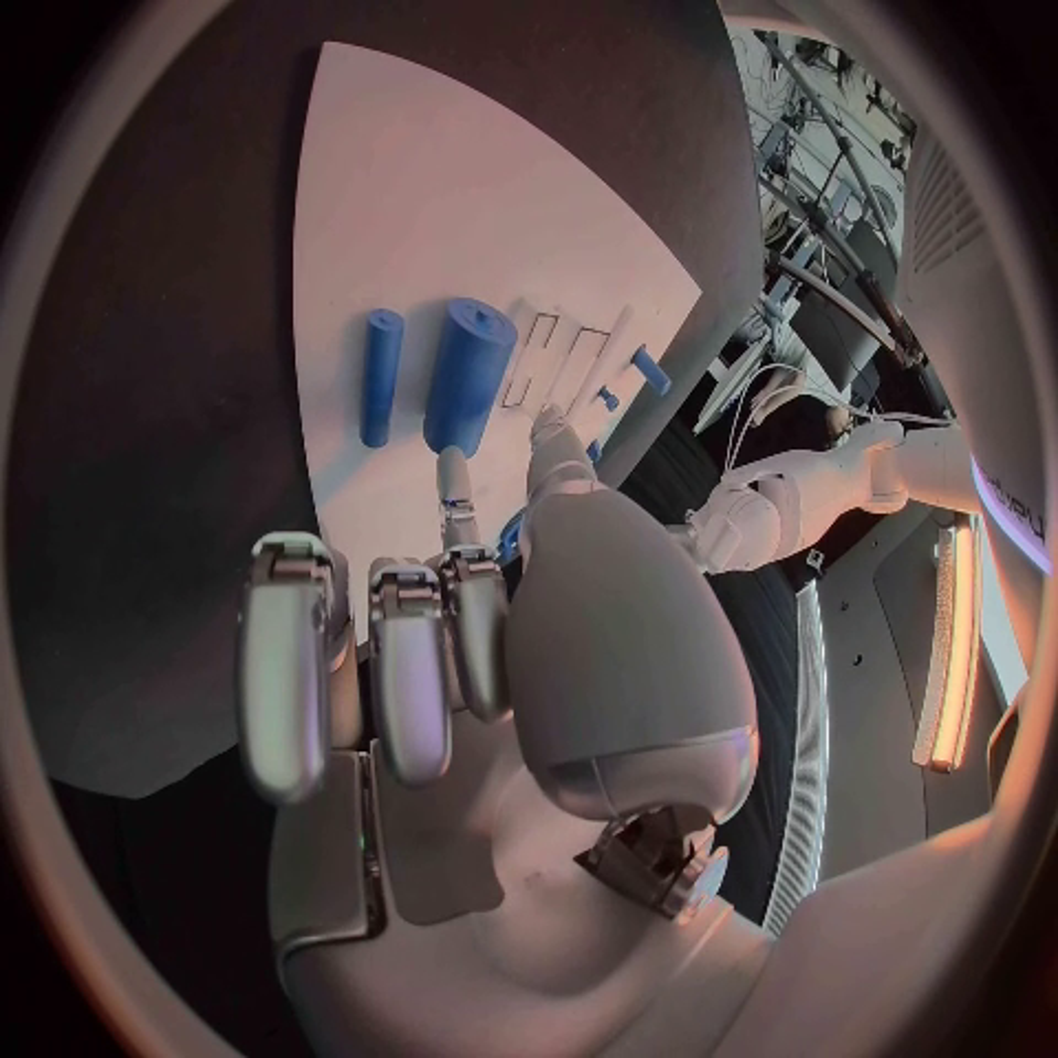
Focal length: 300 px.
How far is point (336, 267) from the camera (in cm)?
7.6
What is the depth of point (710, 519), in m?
0.35
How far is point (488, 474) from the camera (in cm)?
25.3
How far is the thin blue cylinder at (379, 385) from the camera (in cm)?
11.1
